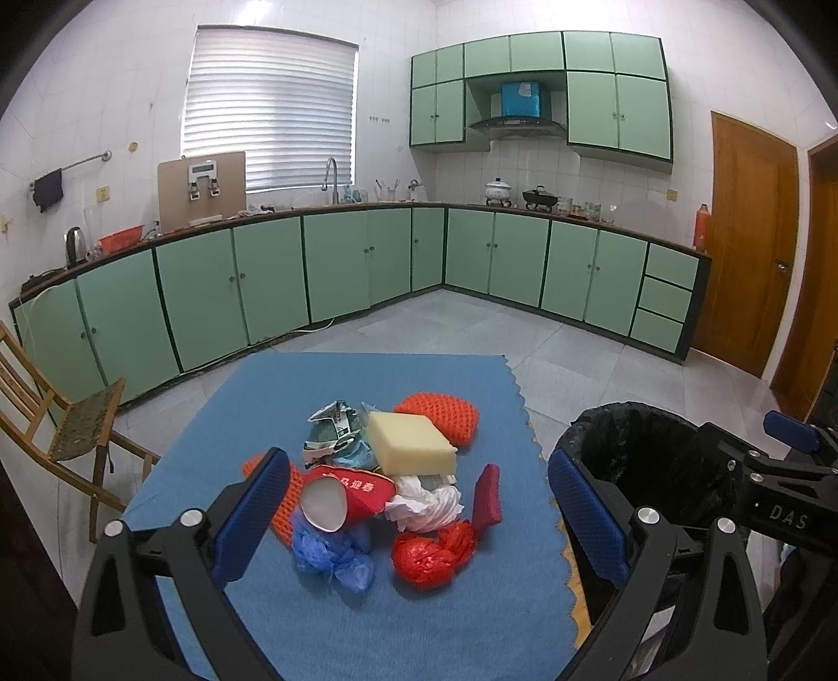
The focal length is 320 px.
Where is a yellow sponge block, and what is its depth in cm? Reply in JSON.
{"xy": [408, 445], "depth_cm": 31.8}
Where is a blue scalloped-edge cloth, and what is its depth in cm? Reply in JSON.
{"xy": [502, 623], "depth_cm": 20.9}
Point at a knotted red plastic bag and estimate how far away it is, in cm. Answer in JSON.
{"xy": [426, 563], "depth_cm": 24.1}
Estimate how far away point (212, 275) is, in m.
1.356
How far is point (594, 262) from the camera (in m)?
1.887
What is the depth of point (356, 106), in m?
2.037
